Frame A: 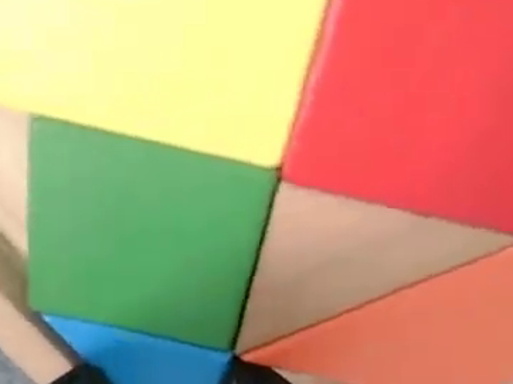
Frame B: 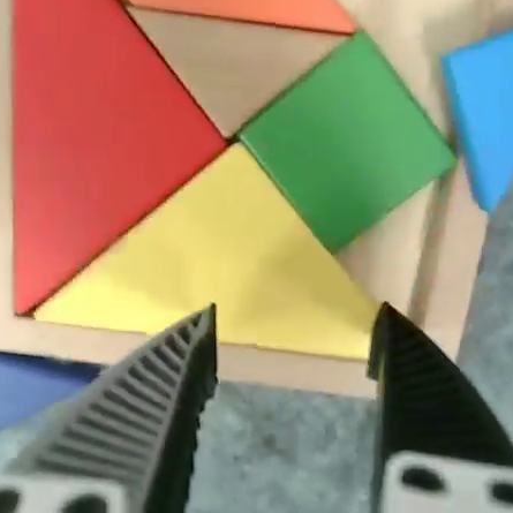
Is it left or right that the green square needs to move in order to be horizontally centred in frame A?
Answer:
right
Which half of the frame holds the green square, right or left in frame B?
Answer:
right
